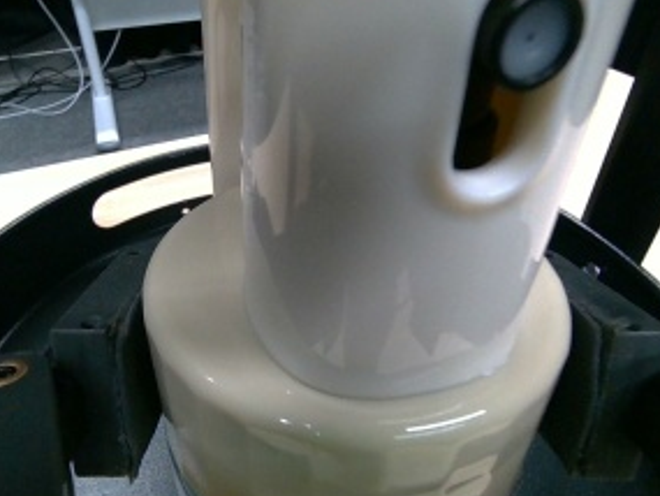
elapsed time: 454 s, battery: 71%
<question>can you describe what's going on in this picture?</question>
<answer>a glossy cream and whitish object with a wide rounded base and a narrower upright part fills most of the view, with dark gripper pads on either side of it. the upright part has an oval slot with a dark round piece in it. behind it there's a black curved rim with a cutout, a light surface, and some cables on a grey floor.</answer>
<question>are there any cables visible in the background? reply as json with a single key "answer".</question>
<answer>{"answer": "yes"}</answer>
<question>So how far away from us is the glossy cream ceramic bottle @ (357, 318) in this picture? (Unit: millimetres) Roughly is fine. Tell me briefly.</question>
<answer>Estimated at 56 millimetres.</answer>
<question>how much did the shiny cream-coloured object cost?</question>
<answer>can't tell from the photo</answer>
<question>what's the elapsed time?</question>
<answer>454 s</answer>
